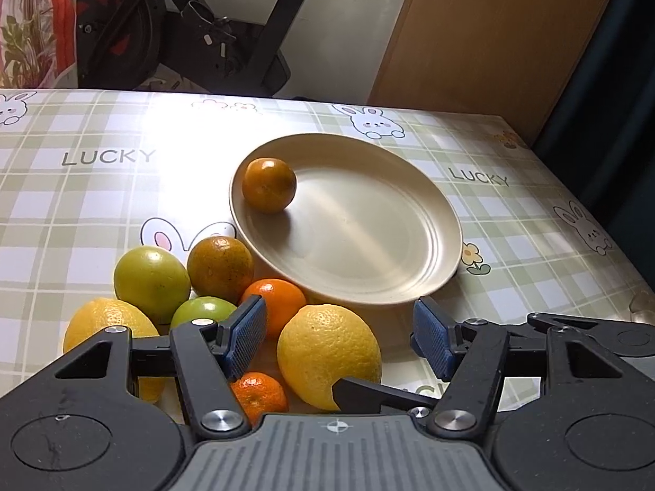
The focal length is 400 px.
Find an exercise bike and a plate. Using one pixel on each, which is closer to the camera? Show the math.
Exercise bike: at (127, 30), depth ~ 93.4 cm
Plate: at (368, 231), depth ~ 32.3 cm
Depths: 32.3 < 93.4
Answer: plate
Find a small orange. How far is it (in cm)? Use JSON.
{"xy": [283, 298], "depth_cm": 22.2}
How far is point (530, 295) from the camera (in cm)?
32.3
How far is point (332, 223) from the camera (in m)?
0.319
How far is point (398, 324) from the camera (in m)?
0.268
